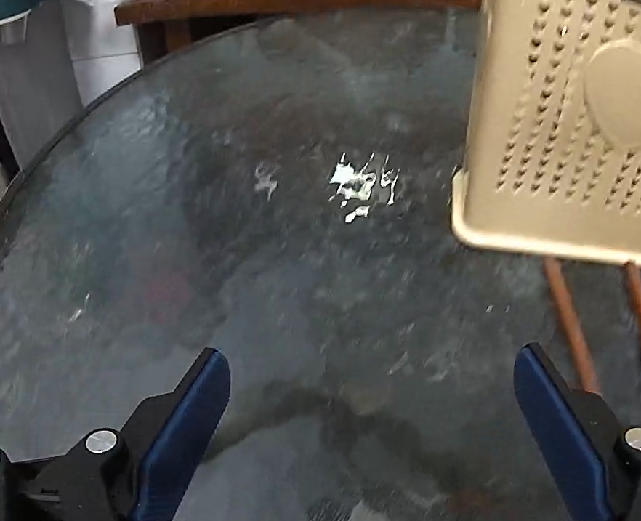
Input: Distance of the cream utensil basket at (614, 119) from the lens, in cm? Digits only.
Output: 14.6
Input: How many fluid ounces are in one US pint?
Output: There are 16 US fluid ounces in one US pint.
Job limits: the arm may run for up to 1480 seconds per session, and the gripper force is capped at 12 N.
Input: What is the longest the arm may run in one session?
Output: The arm may run for up to 1480 seconds per session.
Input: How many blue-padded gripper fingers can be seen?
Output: Two blue-padded gripper fingers can be seen.
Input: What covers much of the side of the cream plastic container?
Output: Rows of small holes
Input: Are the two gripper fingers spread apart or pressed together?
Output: Spread apart
